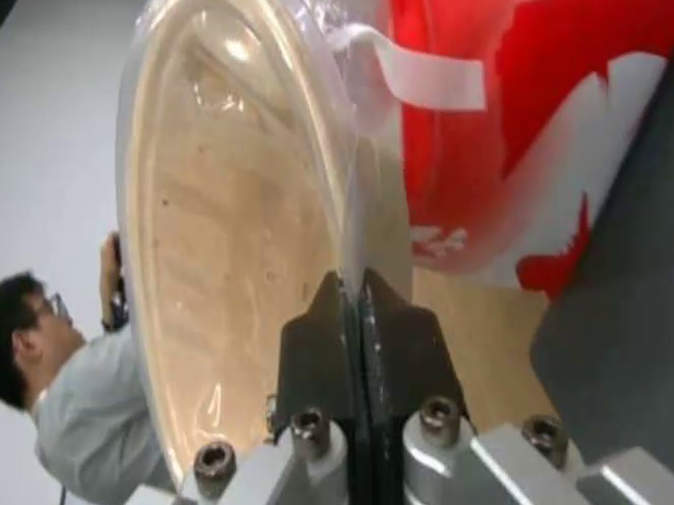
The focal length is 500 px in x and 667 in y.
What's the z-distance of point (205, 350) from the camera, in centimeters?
~21.6 cm
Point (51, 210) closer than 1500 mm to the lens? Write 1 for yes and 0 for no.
0
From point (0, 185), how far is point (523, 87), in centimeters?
~416.4 cm
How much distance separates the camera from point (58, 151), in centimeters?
~392.6 cm
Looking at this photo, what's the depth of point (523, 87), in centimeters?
~34.1 cm
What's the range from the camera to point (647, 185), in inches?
~18.9 in
